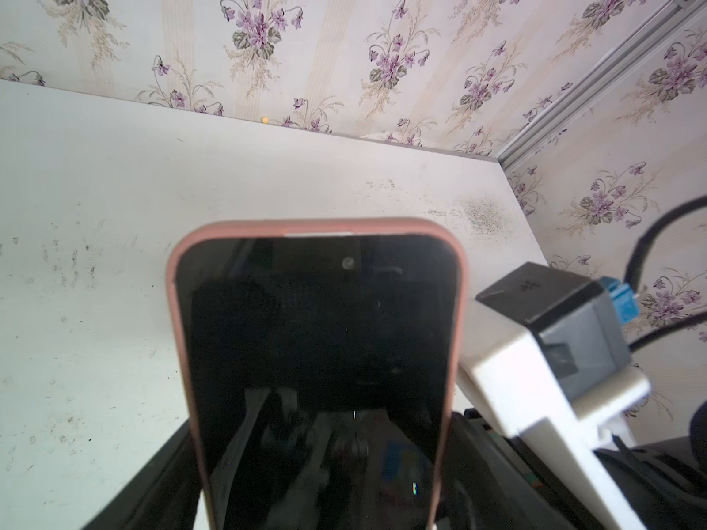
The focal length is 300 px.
- Taking the pink phone case near [320, 226] as the closer one, how much farther is pixel [665, 465] in centimeters? A rough figure will do. Number only.
= 8
- Find the distance between pixel [178, 285] and the camera. (in centimeters) A rough figure will do. Number only.
= 7
- Kindly provide the distance between the pink phone case near [320, 226] and pixel [544, 144]. (in centimeters) A rough figure will do. Number only.
= 88
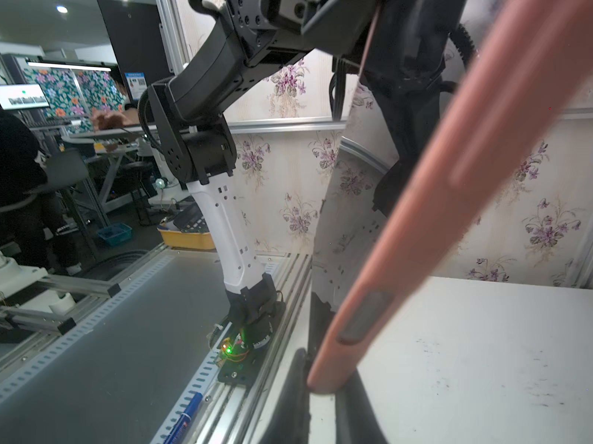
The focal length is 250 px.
- Find the distance between pixel [46, 410] and the camera. (in centimeters) A rough figure will do. Number only.
= 48
- Kindly provide the distance between pixel [75, 338] and pixel [255, 381]. (in centimeters) A rough figure will do. Number only.
= 46
